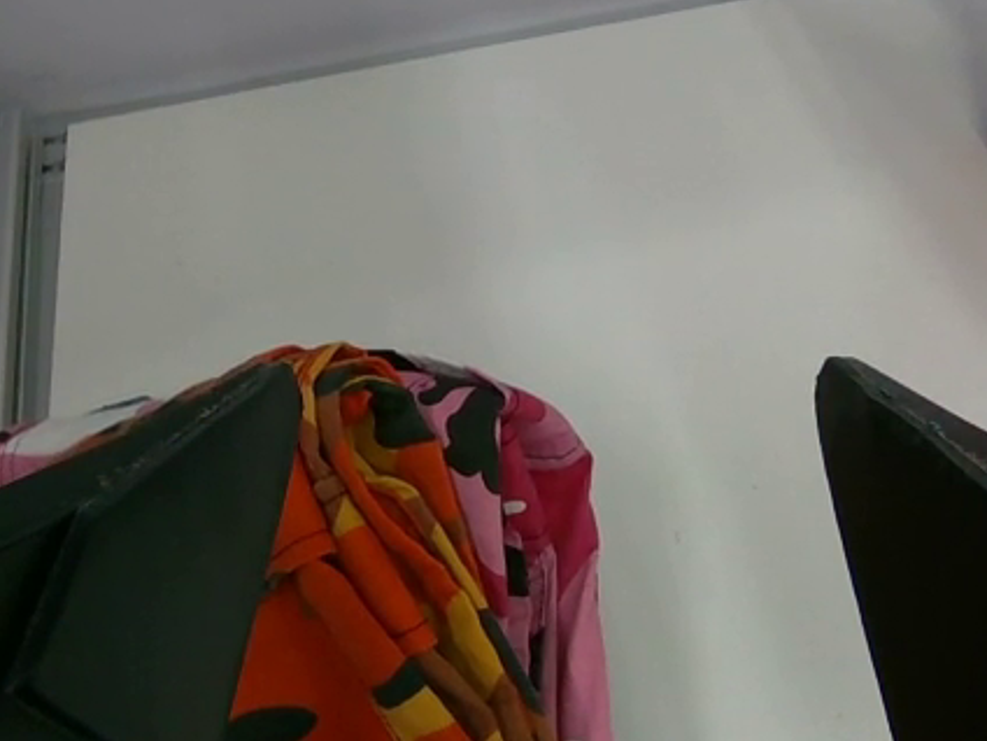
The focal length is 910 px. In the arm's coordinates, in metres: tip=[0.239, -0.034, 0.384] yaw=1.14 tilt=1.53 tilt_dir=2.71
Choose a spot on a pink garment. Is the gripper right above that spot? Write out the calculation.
Pink garment: pixel (522, 469)
Where the gripper would land: (571, 697)
Gap right in the picture ≈ -0.018 m
Gap up in the picture ≈ 0.070 m
Picture right, in the arm's axes = (cos(yaw), sin(yaw)) = (cos(1.14), sin(1.14)) = (0.418, 0.909)
Picture up, in the arm's axes = (-sin(yaw), cos(yaw)) = (-0.909, 0.418)
Move = gap right · picture right + gap up · picture up = -0.018 · (0.418, 0.909) + 0.070 · (-0.909, 0.418) = (-0.071, 0.013) m
Goal = tip + move = (0.239, -0.034) + (-0.071, 0.013) = (0.168, -0.021) m
Distance to move = √((-0.071)² + 0.013²) = 0.072 m
Lined up (within 0.02 m)? 0.072 ≥ 0.02, so no
